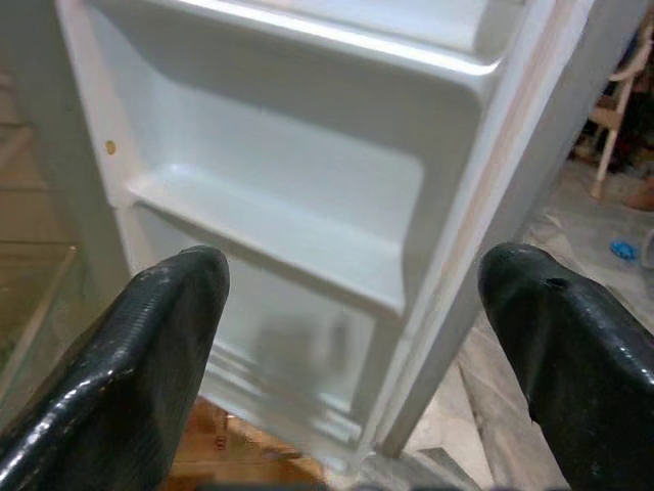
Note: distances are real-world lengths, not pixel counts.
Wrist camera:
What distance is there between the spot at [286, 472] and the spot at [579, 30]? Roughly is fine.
~88 cm
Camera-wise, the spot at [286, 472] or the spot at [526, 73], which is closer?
It looks like the spot at [526, 73] is nearer.
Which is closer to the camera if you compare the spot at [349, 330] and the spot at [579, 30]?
It looks like the spot at [579, 30] is nearer.
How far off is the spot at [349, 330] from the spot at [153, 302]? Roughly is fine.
Just about 42 cm.
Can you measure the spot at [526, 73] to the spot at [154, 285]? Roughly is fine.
~27 cm
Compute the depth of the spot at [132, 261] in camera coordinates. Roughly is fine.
The depth is 52 cm.
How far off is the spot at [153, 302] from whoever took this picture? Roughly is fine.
I'd estimate 7 cm.
